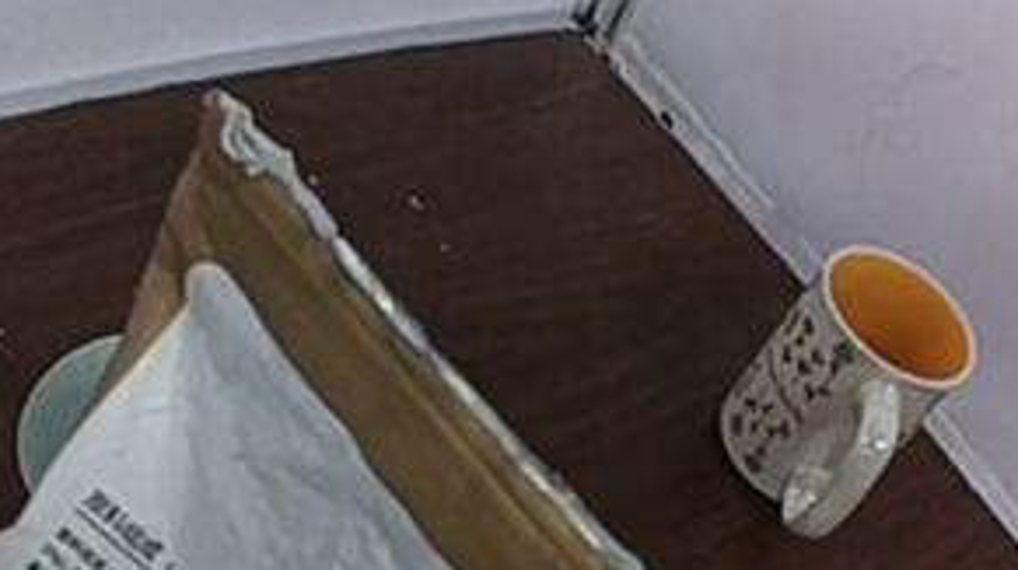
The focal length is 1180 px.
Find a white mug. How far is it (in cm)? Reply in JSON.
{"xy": [799, 407], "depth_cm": 57.1}
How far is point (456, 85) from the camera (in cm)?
72.9
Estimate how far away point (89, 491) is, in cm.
21.8
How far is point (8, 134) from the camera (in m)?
0.55
